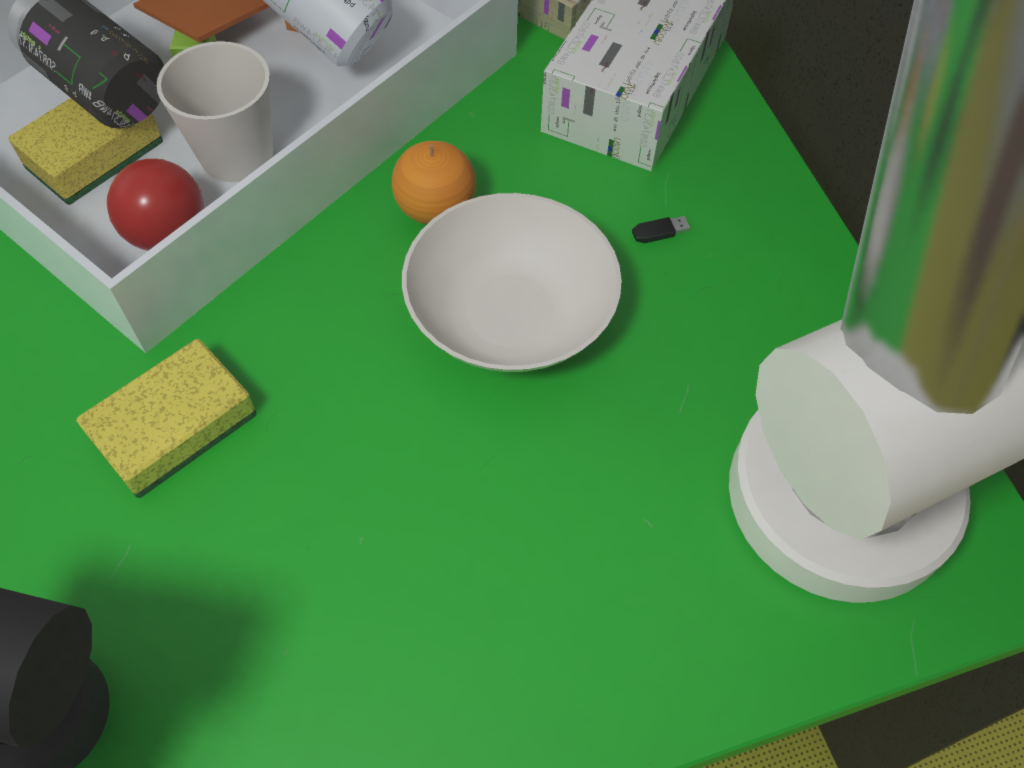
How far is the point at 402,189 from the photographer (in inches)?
28.16

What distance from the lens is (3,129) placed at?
79.2 cm

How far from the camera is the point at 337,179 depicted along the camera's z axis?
75.0 centimetres

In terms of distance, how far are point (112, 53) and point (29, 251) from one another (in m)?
0.155

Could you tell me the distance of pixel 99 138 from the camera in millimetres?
743

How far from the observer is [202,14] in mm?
818

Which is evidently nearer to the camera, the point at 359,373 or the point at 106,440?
the point at 106,440

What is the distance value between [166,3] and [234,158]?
0.193 m

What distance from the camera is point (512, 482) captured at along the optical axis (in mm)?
644

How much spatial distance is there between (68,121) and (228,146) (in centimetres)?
13.3

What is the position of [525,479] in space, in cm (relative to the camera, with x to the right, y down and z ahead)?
(0.9, 6.2, 64.5)

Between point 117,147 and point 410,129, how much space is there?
222mm

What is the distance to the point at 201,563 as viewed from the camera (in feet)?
2.008

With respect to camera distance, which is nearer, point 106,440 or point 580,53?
point 106,440

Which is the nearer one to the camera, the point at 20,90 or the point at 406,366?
the point at 406,366

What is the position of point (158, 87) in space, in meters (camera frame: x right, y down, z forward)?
(-0.252, -0.212, 0.710)

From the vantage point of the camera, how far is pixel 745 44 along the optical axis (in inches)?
44.47

